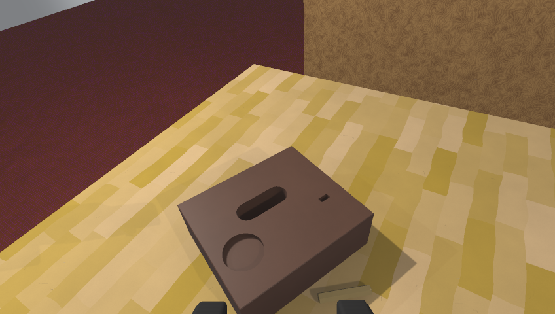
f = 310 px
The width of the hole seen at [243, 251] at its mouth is 1.2 in.
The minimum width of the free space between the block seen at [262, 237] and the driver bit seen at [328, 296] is 0.3 in.
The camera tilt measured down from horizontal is 42 deg.
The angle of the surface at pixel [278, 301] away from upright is 0 deg.
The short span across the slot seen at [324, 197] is 0.2 in.
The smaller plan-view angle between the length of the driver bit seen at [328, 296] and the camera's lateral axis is 8 deg.
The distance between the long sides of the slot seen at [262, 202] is 0.7 in.
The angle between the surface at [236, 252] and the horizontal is 0 deg.
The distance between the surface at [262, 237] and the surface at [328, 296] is 2.6 in.
